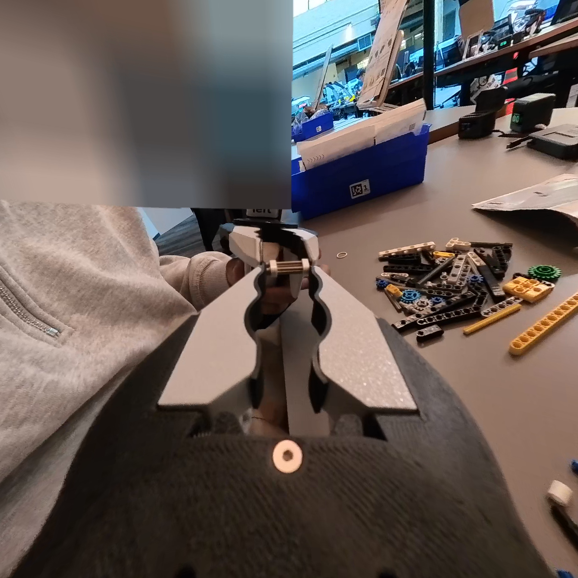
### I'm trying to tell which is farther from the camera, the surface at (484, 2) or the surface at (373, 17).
The surface at (373, 17)

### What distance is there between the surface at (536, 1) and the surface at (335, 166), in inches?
265.3 inches

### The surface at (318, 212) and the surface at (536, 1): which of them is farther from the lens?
The surface at (536, 1)

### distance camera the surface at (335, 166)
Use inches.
19.1 inches

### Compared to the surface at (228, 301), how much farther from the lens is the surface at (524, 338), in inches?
3.4 inches

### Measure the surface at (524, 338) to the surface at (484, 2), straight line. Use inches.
117.0 inches

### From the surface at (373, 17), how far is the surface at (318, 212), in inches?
259.9 inches

